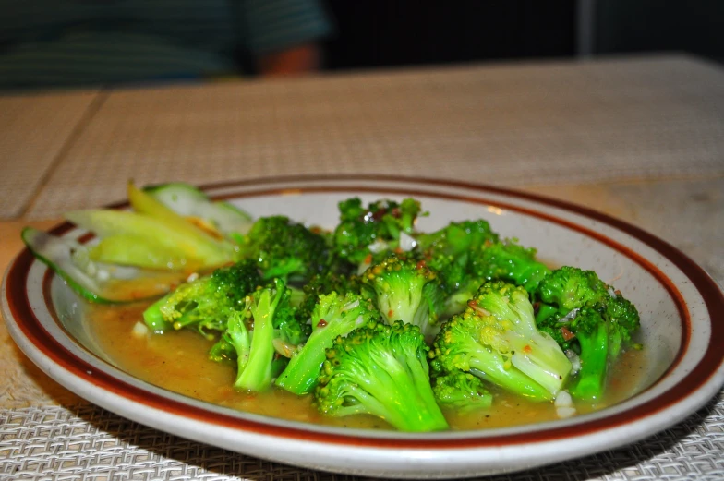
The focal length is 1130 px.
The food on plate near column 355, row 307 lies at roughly 38 cm from the camera.
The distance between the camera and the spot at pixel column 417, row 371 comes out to 36 cm.
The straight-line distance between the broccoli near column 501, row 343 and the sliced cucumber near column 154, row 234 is 17 cm.
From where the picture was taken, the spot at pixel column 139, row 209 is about 48 cm away.
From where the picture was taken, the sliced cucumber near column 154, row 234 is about 47 cm away.
